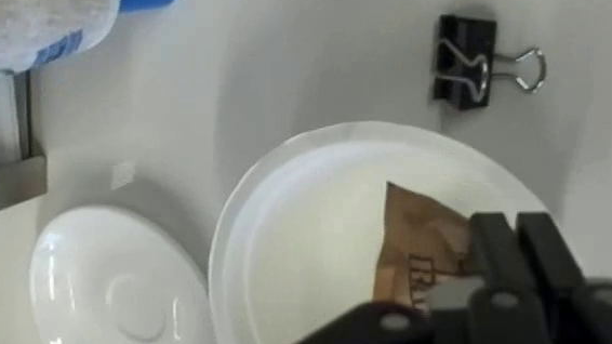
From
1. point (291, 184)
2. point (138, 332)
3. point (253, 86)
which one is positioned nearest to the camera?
point (291, 184)

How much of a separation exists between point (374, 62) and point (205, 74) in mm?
83

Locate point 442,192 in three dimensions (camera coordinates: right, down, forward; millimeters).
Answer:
(49, 7, 283)

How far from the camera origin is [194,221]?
38.7 cm

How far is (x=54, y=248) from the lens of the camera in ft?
1.36

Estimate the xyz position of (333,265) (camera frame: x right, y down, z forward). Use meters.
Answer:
(0.012, 0.040, 0.339)

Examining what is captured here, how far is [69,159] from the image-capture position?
1.366 feet

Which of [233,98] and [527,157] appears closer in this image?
[527,157]

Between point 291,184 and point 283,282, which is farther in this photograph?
point 283,282

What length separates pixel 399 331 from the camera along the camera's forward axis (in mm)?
117

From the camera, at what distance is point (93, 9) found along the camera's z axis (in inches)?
11.62

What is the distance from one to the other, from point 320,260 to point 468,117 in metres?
0.09

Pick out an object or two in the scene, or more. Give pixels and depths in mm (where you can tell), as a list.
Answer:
- brown packet (417, 241)
- white bowl (315, 245): 332 mm

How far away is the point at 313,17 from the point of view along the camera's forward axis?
0.32m

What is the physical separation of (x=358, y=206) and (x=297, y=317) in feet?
0.18

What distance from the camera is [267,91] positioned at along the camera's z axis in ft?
1.13

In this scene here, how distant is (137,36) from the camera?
1.216 feet

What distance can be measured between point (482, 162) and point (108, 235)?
0.21 metres
